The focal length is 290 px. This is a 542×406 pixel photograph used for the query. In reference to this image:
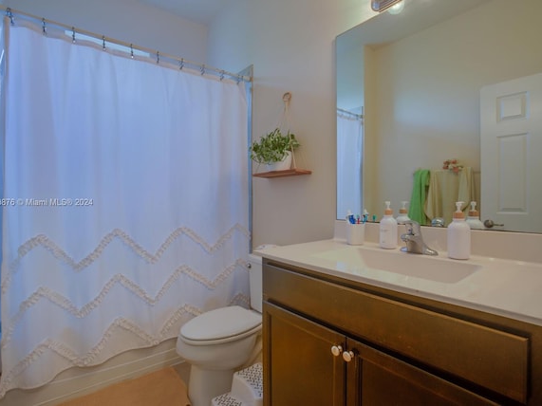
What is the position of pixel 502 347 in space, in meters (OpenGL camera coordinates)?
(0.45, -0.28, -0.55)

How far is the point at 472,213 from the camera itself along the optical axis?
3.42ft

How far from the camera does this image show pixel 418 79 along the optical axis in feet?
3.98

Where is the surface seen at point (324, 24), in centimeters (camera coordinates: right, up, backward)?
(30, 99, -158)

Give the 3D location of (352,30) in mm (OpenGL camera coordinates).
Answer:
(410, 863, -1420)

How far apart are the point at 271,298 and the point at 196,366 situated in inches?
29.2

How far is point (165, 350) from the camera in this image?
1.93 m

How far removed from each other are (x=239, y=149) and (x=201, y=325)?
4.04 ft

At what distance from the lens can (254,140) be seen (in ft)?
7.10

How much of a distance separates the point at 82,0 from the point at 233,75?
50.2 inches

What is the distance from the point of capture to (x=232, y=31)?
2.35 metres

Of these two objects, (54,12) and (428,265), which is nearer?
(428,265)

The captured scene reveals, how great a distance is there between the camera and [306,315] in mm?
956

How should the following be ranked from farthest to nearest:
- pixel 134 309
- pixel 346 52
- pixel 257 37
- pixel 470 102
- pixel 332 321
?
pixel 257 37, pixel 134 309, pixel 346 52, pixel 470 102, pixel 332 321

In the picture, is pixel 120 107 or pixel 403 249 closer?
pixel 403 249

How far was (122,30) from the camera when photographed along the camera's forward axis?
7.62 feet

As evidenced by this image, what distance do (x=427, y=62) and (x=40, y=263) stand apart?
2.07 m

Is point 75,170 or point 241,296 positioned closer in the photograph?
point 75,170

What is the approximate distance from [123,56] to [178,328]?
1737mm

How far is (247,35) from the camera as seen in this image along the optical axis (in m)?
2.18

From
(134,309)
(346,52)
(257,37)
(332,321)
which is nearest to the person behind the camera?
(332,321)

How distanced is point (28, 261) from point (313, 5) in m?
2.06

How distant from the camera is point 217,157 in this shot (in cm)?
203
